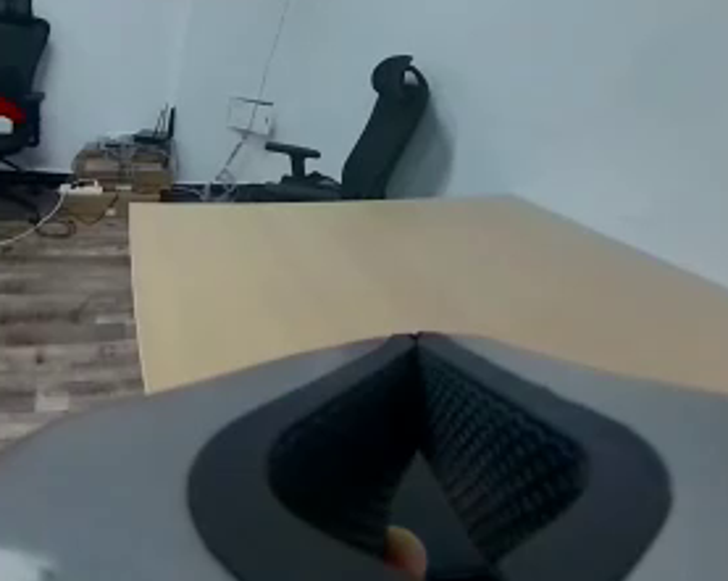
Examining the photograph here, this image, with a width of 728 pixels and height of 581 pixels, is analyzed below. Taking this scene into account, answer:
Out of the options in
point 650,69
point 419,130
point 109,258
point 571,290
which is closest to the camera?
point 571,290

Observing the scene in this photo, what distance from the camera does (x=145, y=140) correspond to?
223.8cm

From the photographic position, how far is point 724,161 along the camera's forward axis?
654 millimetres

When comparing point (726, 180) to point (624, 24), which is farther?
point (624, 24)

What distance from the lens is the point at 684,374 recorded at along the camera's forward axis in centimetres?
45.3

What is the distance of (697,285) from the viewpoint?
2.340 ft

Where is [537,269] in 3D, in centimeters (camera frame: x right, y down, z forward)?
(31.3, -2.6, 69.6)

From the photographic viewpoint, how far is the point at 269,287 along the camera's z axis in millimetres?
521

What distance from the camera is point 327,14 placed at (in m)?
1.979

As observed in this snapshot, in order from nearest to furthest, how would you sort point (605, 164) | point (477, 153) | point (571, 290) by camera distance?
point (571, 290) < point (605, 164) < point (477, 153)

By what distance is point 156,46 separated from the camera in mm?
2076

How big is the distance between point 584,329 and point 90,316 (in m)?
1.741

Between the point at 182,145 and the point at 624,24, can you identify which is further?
the point at 182,145

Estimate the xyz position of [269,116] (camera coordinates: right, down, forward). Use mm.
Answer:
(-710, -1194, 2638)

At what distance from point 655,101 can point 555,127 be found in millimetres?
304

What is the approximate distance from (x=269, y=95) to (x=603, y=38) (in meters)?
2.345

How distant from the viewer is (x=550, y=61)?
948mm

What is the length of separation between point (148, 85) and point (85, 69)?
41.2cm

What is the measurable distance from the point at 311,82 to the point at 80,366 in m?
1.905

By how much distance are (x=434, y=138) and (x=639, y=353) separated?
1.154 meters

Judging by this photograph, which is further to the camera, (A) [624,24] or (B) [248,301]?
(A) [624,24]

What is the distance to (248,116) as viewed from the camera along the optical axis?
100.51 inches

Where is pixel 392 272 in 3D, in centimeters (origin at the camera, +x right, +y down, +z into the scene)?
(4.3, -2.7, 61.4)
